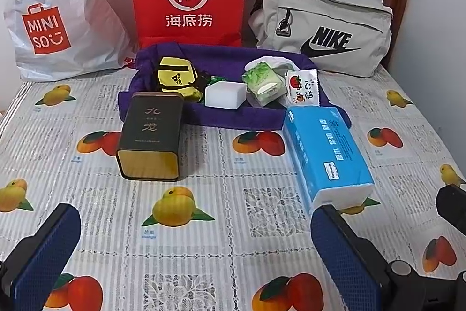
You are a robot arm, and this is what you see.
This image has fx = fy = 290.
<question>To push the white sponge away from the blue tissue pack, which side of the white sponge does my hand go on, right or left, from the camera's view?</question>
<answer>Right</answer>
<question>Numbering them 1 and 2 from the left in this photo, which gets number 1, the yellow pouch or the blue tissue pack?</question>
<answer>The yellow pouch</answer>
